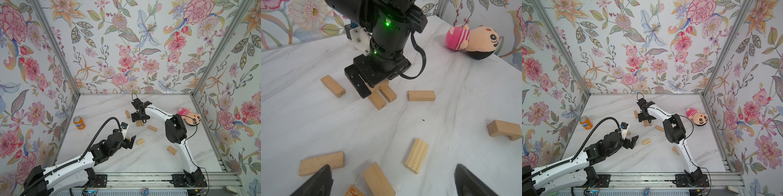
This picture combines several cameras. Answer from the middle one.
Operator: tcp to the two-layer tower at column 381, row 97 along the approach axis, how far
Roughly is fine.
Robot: 9 inches.
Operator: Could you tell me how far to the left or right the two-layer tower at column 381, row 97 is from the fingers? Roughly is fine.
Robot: 1 inch to the left.
